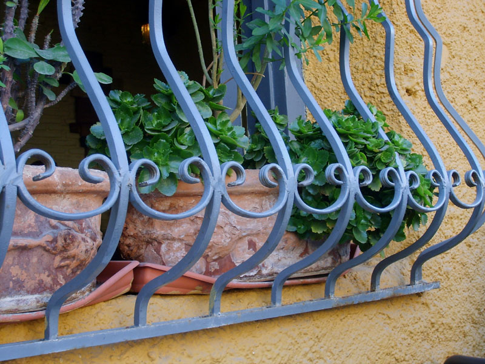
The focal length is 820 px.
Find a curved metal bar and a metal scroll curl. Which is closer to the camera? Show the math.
Curved metal bar: pixel (329, 174), depth ≈ 141.4 cm
Metal scroll curl: pixel (83, 175), depth ≈ 113.5 cm
Depths: 113.5 < 141.4
Closer to the camera: metal scroll curl
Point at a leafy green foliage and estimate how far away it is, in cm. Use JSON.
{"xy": [359, 156], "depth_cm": 154.8}
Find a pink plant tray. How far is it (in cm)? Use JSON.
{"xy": [197, 281], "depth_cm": 142.3}
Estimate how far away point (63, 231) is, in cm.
126.9
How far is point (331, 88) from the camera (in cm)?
196.9
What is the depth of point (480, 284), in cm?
200.9
